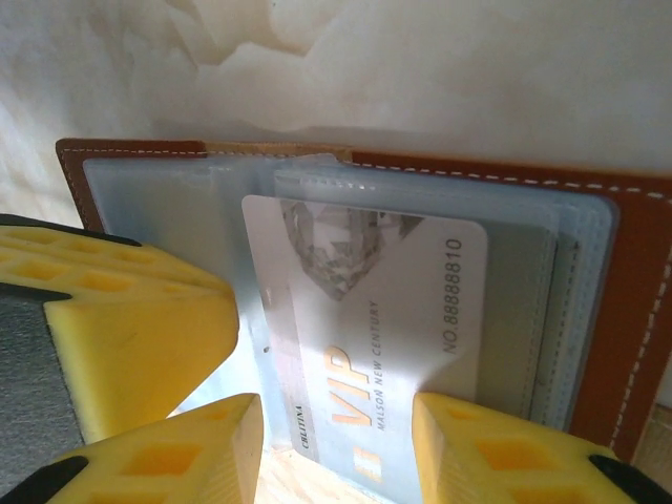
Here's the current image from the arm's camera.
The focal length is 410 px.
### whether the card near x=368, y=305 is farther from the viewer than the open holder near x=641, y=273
yep

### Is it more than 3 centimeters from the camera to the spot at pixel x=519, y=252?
yep

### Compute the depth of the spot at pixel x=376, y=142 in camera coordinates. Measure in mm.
83 millimeters

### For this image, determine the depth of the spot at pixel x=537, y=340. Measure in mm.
72 millimeters

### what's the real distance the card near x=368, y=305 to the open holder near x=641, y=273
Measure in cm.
4.7 centimeters

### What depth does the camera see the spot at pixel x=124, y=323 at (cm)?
7.9 centimeters

